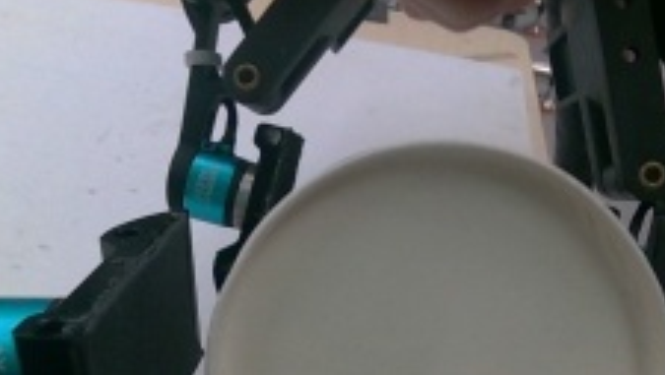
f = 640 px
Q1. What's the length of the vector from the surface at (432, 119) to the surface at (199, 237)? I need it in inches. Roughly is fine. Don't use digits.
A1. Seven inches

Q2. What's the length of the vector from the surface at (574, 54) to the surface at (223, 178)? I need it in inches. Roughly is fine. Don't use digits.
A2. Three inches

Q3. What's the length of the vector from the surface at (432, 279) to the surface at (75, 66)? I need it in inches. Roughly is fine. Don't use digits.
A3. Fifteen inches

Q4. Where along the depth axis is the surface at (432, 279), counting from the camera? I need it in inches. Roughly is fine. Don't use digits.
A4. Three inches

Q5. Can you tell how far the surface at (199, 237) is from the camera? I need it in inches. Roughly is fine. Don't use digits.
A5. Twelve inches

